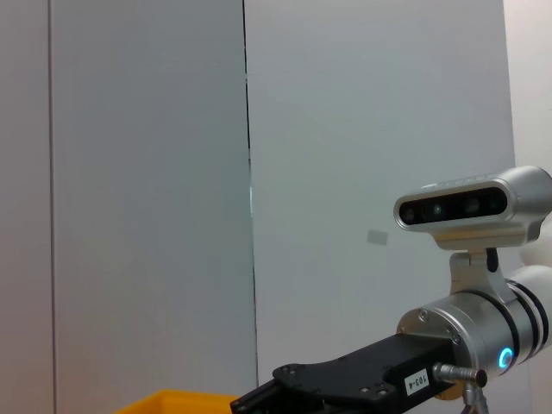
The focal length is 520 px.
Question: Is it the case that the surface at x=178, y=206 lies farther from the camera than the surface at x=217, y=15? (yes/no)
Answer: No

Question: camera distance: the surface at x=214, y=99 less than the surface at x=135, y=28? (yes/no)
Answer: No

Question: What's the distance to the surface at x=258, y=119 from the camera position in cm? Leave out the unit.
Answer: 88.5

Question: Tell me the distance from the camera to the surface at x=428, y=125. Give it in cm. Leave out the unit.
Answer: 80.9

